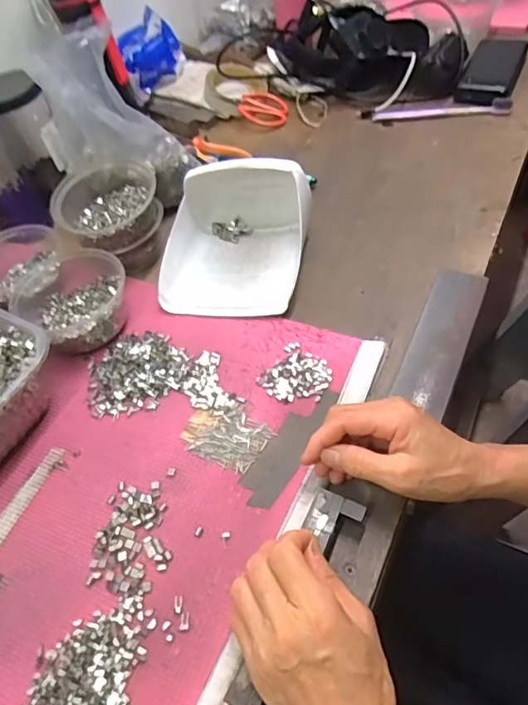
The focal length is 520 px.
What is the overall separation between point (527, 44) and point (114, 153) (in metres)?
0.647

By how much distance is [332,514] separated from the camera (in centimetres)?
37.5

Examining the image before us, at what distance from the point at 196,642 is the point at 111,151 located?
0.526 meters

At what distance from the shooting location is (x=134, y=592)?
0.380 m

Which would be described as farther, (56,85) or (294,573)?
(56,85)

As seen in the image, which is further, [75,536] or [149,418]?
[149,418]

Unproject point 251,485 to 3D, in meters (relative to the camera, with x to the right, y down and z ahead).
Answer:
(-0.010, 0.108, 0.420)

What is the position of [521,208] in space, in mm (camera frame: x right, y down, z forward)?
(822, -459, 1644)

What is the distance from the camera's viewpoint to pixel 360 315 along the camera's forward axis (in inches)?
20.45

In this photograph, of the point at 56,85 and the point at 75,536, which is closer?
the point at 75,536

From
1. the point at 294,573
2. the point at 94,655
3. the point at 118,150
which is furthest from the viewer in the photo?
the point at 118,150

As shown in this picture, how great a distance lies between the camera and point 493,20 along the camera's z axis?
83.6 cm

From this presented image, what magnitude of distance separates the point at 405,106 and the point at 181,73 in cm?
38.9

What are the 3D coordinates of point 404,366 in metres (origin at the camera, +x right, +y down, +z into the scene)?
(0.129, 0.013, 0.474)

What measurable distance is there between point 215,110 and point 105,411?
54.7 centimetres

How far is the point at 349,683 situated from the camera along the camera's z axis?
28.1cm

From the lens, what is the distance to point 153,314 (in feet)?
1.798

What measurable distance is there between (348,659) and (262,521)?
12.9 centimetres

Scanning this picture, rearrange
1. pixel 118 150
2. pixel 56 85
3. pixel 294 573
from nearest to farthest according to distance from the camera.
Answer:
pixel 294 573
pixel 56 85
pixel 118 150

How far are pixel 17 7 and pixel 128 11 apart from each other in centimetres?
29.8

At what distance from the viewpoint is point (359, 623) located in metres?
0.310

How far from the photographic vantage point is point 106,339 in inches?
20.78

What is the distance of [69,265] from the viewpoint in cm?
58.9
